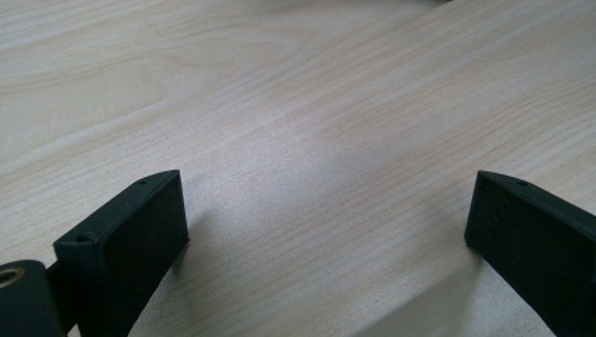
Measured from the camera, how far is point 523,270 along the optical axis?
8.2 centimetres

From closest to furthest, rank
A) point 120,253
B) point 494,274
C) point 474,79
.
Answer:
point 120,253, point 494,274, point 474,79

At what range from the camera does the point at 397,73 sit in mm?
174

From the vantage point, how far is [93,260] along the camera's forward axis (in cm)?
6.1

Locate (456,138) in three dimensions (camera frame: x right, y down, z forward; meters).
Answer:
(0.081, -0.016, 0.156)

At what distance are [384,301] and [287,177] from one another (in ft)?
0.22

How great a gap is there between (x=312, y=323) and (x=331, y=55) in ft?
0.46

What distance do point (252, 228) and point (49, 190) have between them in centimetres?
9.5

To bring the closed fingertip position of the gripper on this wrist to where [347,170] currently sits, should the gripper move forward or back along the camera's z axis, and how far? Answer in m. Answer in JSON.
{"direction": "forward", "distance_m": 0.033}

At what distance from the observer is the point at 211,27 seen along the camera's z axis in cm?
18.7

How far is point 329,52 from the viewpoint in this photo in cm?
17.9

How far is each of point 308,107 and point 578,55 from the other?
17.0cm

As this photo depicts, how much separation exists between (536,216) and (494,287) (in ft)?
0.22

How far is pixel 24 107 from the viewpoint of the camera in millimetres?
158

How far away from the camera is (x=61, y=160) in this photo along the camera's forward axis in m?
0.14

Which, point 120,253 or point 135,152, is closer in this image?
point 120,253

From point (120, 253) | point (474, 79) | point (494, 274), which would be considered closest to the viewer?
point (120, 253)

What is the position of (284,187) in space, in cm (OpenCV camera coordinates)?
(-0.6, 0.9, 14.2)

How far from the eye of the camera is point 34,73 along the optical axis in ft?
0.55

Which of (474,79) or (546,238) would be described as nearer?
(546,238)

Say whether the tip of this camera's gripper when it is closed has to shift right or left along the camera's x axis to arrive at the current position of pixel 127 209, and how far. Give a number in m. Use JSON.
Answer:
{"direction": "left", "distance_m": 0.051}

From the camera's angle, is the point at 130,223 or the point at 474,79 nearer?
the point at 130,223

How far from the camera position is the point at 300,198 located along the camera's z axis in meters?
0.14

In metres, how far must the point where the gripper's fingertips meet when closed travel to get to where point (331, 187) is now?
0.03

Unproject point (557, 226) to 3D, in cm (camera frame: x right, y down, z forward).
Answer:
(6.0, 1.4, 7.1)

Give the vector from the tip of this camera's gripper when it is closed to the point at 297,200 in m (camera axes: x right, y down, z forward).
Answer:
(-0.010, 0.007, 0.026)

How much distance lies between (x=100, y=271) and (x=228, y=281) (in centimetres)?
6.8
